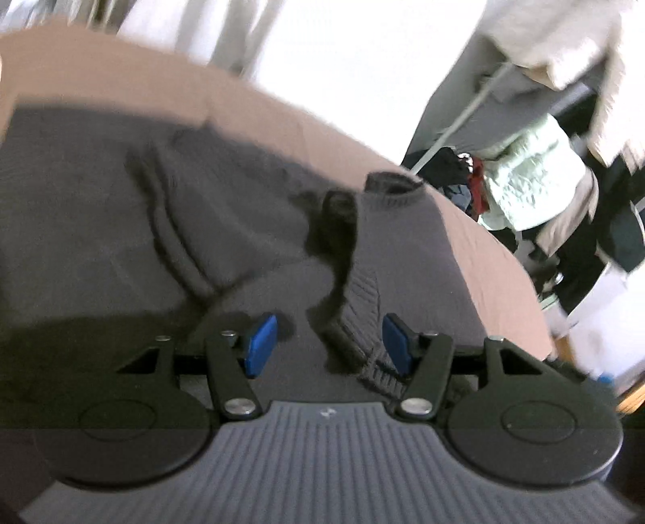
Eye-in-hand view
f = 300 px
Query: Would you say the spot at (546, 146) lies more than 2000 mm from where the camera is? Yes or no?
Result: No.
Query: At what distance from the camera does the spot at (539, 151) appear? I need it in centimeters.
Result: Maybe 84 cm.
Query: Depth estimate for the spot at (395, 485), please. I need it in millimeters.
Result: 41 mm, roughly.
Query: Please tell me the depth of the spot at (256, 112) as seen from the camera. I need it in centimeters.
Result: 38 cm.
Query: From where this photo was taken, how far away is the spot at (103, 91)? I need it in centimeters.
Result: 23 cm or so.
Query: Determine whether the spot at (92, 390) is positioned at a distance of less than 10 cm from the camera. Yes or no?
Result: Yes.
